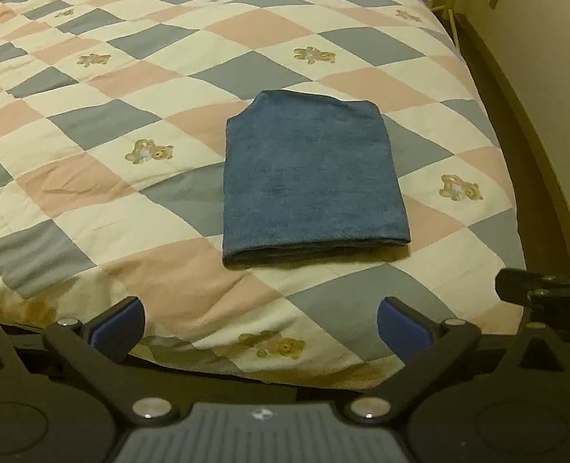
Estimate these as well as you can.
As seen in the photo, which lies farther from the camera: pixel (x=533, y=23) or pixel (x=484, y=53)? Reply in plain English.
Of the pair pixel (x=533, y=23) and pixel (x=484, y=53), the one farther out is pixel (x=484, y=53).
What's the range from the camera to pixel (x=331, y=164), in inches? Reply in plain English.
Pixel (x=331, y=164) sits 19.5 in from the camera.
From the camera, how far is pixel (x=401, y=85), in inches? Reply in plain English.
Pixel (x=401, y=85) lies at roughly 25.4 in from the camera.
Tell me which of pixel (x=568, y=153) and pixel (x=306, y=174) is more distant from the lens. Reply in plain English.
Given pixel (x=568, y=153) and pixel (x=306, y=174), the farther one from the lens is pixel (x=568, y=153).
